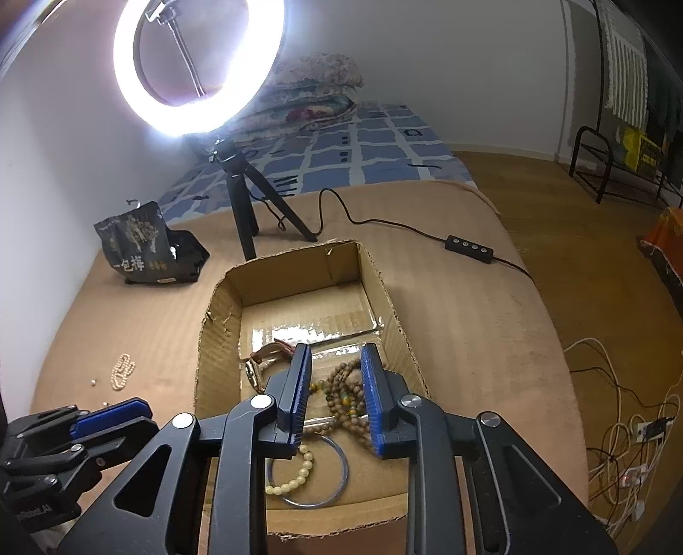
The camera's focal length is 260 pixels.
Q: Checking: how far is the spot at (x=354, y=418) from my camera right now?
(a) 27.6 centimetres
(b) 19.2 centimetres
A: (b)
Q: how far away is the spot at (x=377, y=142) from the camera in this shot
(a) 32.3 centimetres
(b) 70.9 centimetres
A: (b)
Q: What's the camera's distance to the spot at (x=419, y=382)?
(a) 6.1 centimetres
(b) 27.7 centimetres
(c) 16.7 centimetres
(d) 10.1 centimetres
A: (c)
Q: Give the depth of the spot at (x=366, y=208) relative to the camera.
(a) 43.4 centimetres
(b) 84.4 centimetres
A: (a)
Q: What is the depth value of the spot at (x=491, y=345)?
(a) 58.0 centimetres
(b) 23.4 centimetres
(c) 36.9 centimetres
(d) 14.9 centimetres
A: (b)
